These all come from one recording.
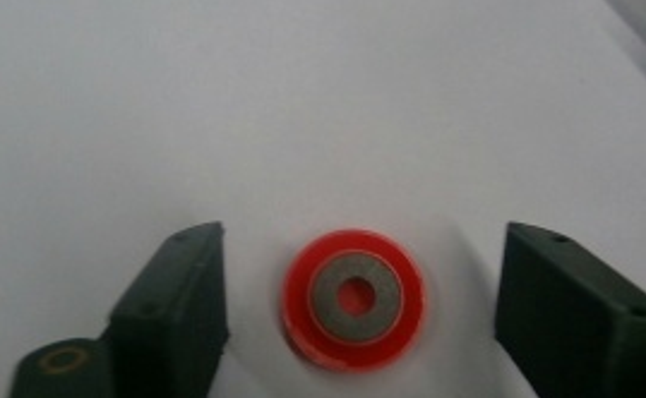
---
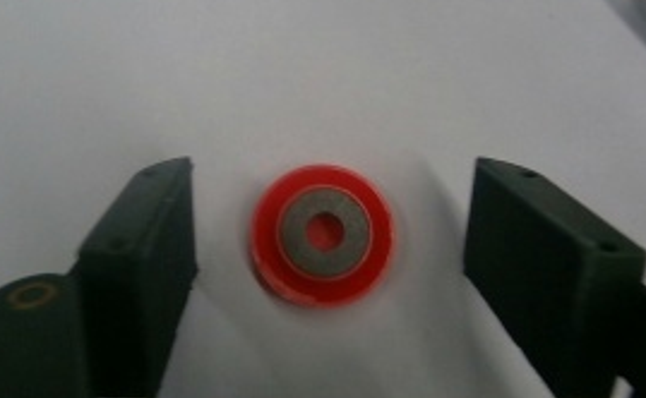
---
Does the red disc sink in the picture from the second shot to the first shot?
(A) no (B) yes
B
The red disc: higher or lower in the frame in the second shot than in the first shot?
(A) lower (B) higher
B
